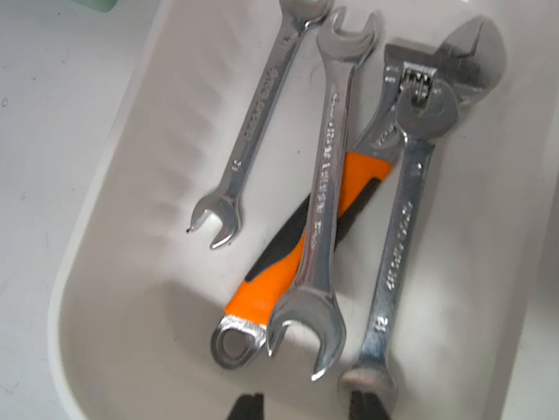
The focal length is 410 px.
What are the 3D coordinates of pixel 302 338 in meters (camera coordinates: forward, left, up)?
(0.200, -0.012, -0.056)

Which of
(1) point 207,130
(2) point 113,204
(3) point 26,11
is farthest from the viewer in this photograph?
(3) point 26,11

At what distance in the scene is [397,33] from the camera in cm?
21.5

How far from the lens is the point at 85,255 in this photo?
0.558 ft

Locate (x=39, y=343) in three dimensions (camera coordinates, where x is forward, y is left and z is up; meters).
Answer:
(0.236, 0.130, -0.067)

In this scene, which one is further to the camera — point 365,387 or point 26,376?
point 26,376

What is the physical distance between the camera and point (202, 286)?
0.220 m

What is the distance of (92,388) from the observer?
0.566 feet

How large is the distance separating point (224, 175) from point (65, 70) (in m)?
0.124

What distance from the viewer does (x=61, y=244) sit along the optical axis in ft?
0.789

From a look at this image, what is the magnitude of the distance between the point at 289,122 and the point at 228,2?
6.7cm

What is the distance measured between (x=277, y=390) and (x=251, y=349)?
21 millimetres

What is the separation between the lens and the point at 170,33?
0.579ft

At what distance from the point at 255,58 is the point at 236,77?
0.015m

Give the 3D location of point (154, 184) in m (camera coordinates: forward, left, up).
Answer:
(0.197, 0.059, 0.012)

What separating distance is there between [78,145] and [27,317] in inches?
3.68

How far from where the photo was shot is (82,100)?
249 mm

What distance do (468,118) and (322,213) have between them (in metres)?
0.087

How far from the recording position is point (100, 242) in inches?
6.92

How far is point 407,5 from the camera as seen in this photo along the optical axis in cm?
21.6

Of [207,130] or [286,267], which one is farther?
[207,130]

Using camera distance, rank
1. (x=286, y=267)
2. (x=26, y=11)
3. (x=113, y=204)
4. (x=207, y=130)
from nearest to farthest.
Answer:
(x=113, y=204)
(x=286, y=267)
(x=207, y=130)
(x=26, y=11)
